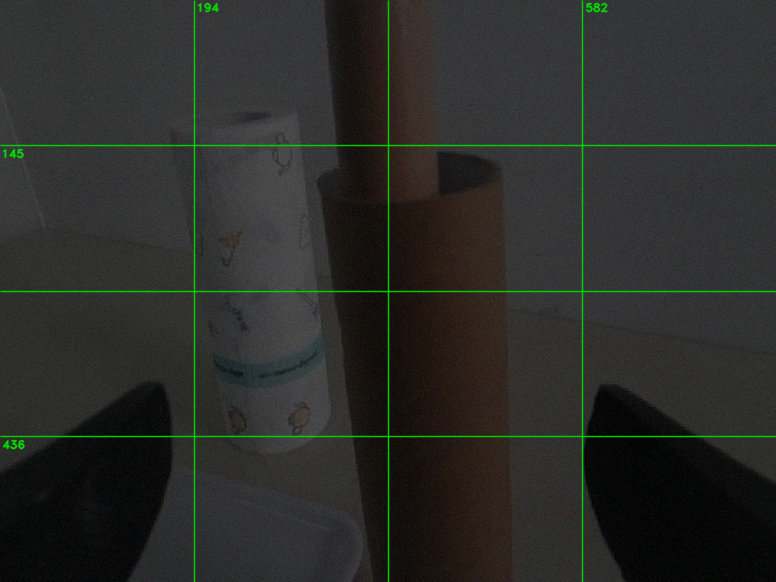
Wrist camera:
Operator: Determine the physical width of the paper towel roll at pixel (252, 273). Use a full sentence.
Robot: To fit around the paper towel roll at pixel (252, 273), the fingers should spread 0.079 metres.
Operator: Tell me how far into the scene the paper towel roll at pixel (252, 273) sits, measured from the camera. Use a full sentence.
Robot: The camera is separated from the paper towel roll at pixel (252, 273) by 0.392 metres.
